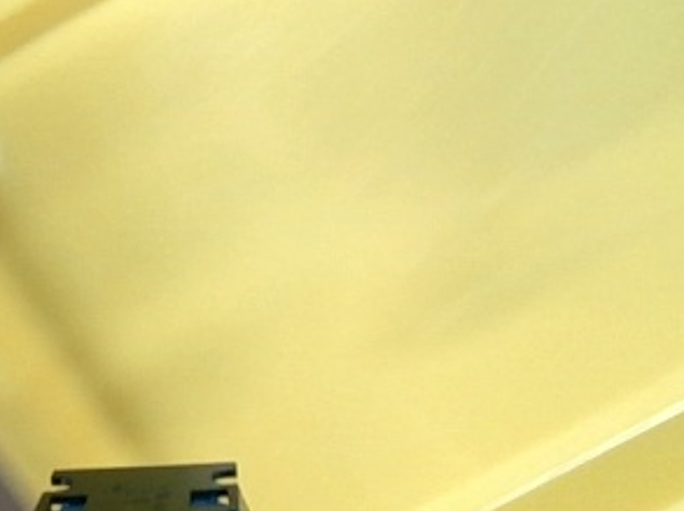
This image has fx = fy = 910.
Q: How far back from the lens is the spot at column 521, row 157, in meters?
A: 0.288 m.
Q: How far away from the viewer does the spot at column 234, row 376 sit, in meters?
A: 0.289 m.
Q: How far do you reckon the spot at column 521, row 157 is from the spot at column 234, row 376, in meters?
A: 0.112 m.
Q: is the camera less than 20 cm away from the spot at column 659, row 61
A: No.
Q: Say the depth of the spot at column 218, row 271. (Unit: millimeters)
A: 275 mm.
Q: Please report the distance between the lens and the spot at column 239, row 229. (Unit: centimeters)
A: 27.2 cm.
